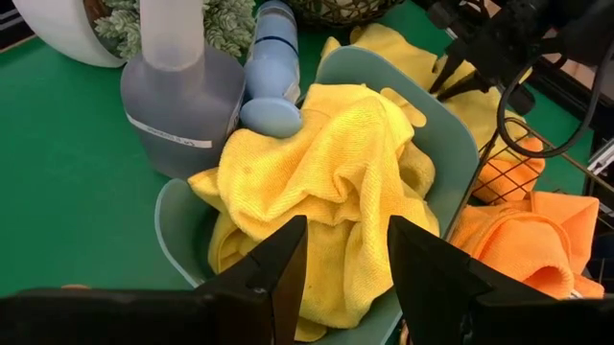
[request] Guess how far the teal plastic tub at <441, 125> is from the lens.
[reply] 326 mm
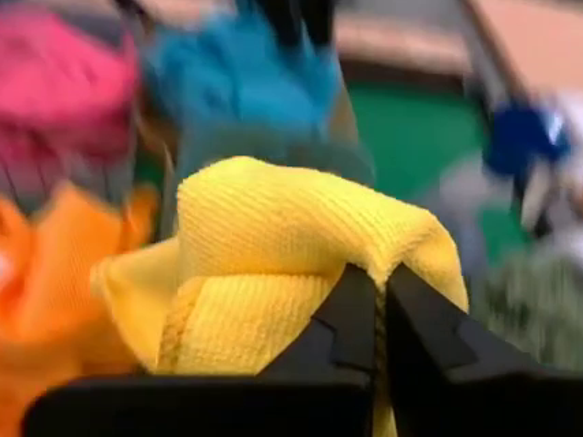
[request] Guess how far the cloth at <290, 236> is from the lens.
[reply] 106 mm
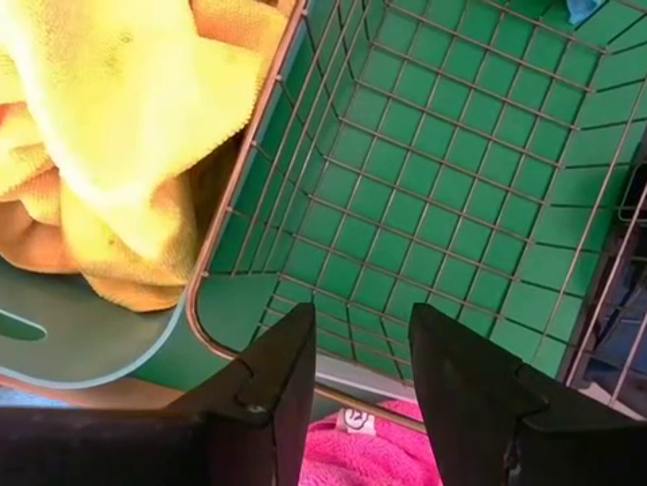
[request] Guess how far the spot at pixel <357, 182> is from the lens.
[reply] 300 mm
